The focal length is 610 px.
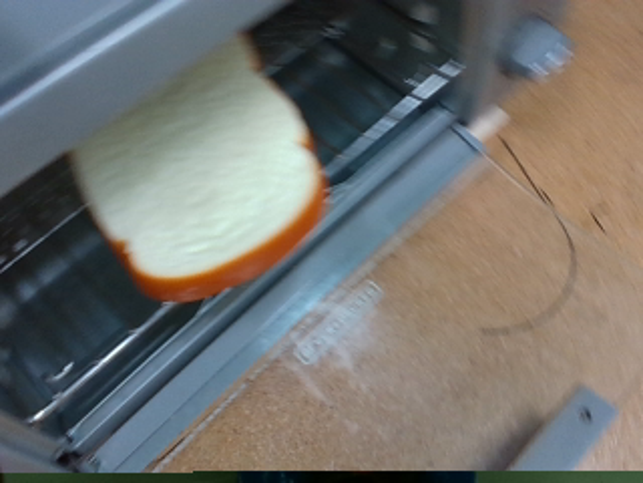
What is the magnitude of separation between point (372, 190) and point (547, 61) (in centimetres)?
12.2

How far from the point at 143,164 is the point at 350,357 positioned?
184 millimetres

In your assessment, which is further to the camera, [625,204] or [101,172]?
[625,204]

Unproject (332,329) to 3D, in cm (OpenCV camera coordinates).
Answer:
(0.0, 4.9, 34.0)

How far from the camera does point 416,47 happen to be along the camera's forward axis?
1.175 ft

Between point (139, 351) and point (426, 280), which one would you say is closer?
point (139, 351)

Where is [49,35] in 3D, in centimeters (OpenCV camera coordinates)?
(-9.0, -6.5, 19.7)

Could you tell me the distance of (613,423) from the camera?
366mm

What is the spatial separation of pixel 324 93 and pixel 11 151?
0.24 m

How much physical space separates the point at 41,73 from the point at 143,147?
0.10 metres

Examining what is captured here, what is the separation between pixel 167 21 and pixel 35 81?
4.6cm

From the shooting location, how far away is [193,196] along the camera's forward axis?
0.899 feet

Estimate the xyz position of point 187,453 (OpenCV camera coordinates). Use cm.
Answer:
(-8.7, 12.9, 37.3)

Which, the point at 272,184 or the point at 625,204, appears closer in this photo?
the point at 272,184

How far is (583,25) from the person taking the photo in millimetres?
518

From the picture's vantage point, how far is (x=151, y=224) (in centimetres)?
26.8

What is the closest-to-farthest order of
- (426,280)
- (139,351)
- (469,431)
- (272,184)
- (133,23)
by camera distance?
(133,23), (272,184), (139,351), (469,431), (426,280)

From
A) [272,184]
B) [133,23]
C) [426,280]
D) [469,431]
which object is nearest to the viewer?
[133,23]

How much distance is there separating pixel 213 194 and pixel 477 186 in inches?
9.34

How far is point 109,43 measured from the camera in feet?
0.65

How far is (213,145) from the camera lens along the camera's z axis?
28.6 centimetres

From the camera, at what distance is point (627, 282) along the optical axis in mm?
407

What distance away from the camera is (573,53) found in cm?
50.5
